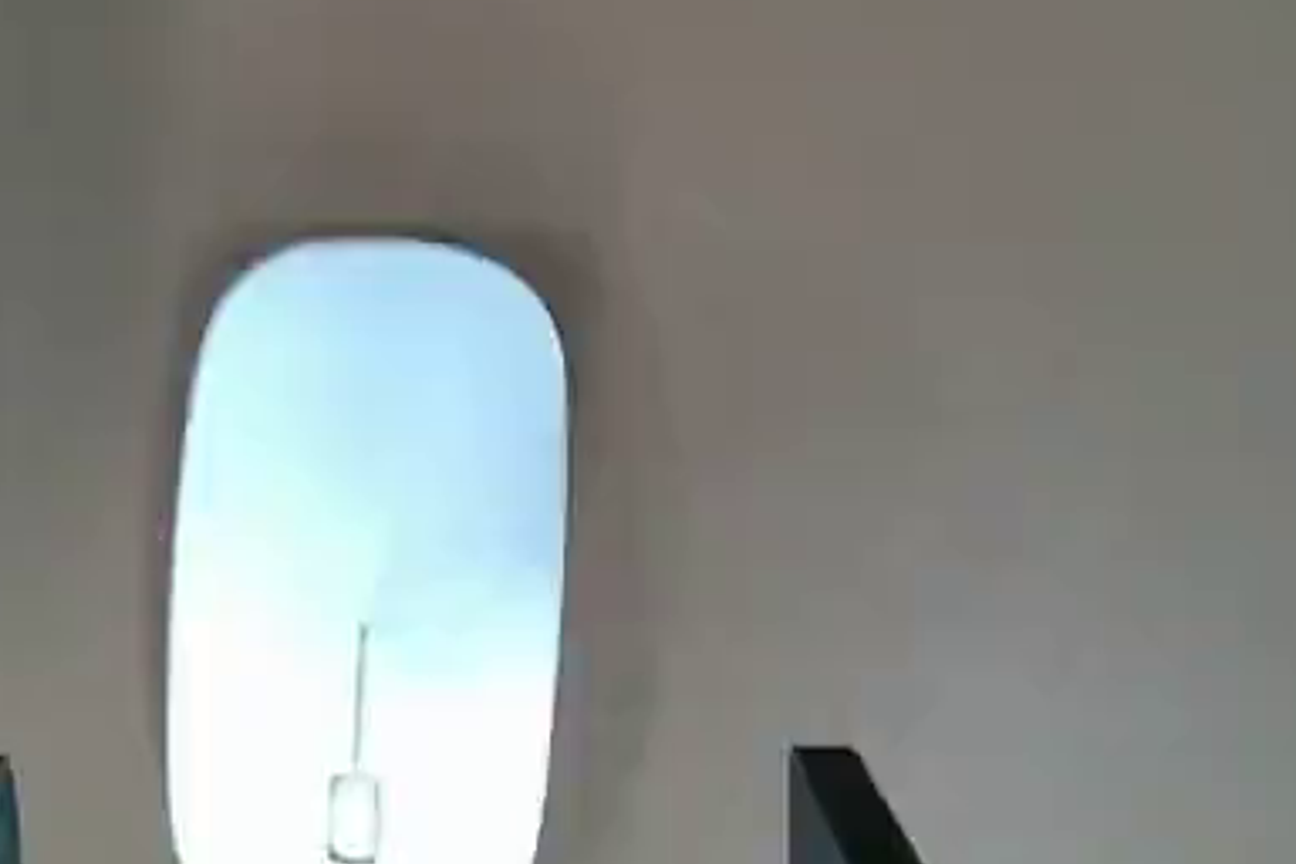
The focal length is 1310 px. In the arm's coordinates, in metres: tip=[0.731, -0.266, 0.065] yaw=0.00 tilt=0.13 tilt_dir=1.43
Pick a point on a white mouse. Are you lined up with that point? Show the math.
White mouse: pixel (372, 588)
Spot straight below the gripper: (427, 664)
Error right in the image ~ -0.008 m
Error up in the image ~ 0.012 m
Image right, in the arm's axes = (cos(yaw), sin(yaw)) = (cos(0.00), sin(0.00)) = (1.000, 0.000)
Image up, in the arm's axes = (-sin(yaw), cos(yaw)) = (0.000, 1.000)
Move = error right * image right + error up * image up = -0.008 * (1.000, 0.000) + 0.012 * (0.000, 1.000) = (-0.008, 0.012) m
Target = tip + move = (0.731, -0.266) + (-0.008, 0.012) = (0.723, -0.254) m
Distance to move = sqrt((-0.008)**2 + 0.012**2) = 0.014 m
Lined up (within 0.02 m)? 0.014 < 0.02, so yes
